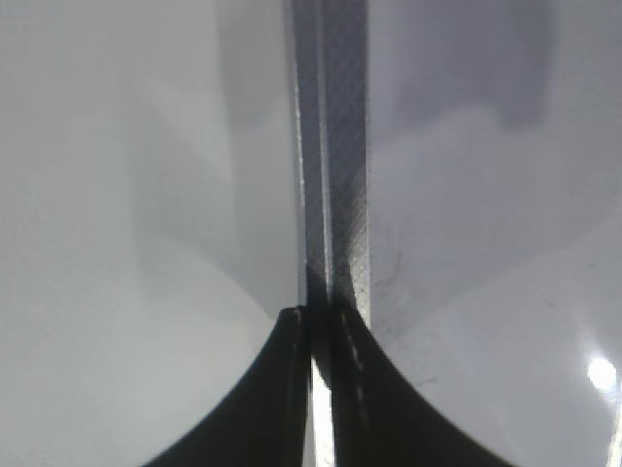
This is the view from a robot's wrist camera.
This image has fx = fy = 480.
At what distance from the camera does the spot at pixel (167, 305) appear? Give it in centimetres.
10.6
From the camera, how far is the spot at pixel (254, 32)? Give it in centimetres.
8.6
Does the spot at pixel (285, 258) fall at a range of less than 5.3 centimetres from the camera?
no
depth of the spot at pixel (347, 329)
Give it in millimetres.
103
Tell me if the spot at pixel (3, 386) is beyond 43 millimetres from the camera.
yes
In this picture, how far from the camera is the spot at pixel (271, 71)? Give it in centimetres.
8.8
